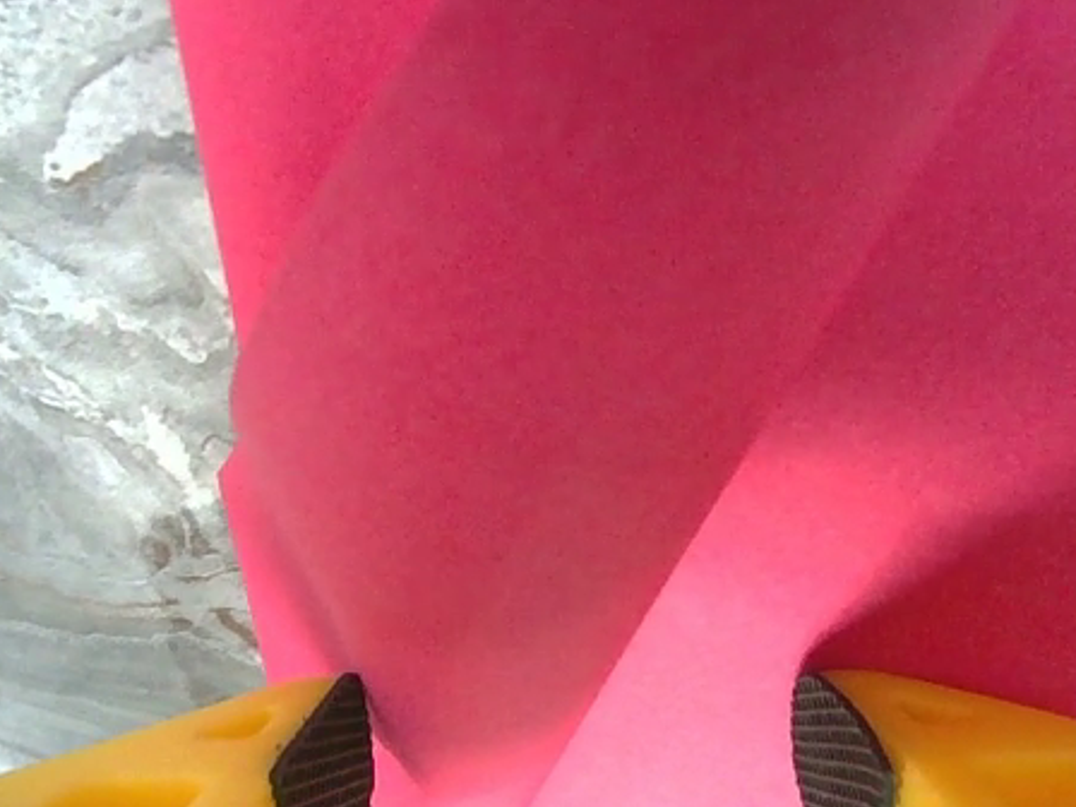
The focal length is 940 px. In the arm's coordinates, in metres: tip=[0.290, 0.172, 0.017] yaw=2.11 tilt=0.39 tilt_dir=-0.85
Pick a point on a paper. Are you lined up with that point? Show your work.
Paper: pixel (1041, 474)
Spot straight below the gripper: (598, 688)
Gap right in the image ~ 0.034 m
Gap up in the image ~ 0.033 m
Image right, in the arm's axes = (cos(yaw), sin(yaw)) = (cos(2.11), sin(2.11)) = (-0.513, 0.858)
Image up, in the arm's axes = (-sin(yaw), cos(yaw)) = (-0.858, -0.513)
Move = gap right * image right + gap up * image up = 0.034 * (-0.513, 0.858) + 0.033 * (-0.858, -0.513) = (-0.046, 0.012) m
Goal = tip + move = (0.290, 0.172) + (-0.046, 0.012) = (0.244, 0.184) m
Length of the move = sqrt((-0.046)**2 + 0.012**2) = 0.048 m
Lined up (within 0.02 m)? 0.048 >= 0.02, so no
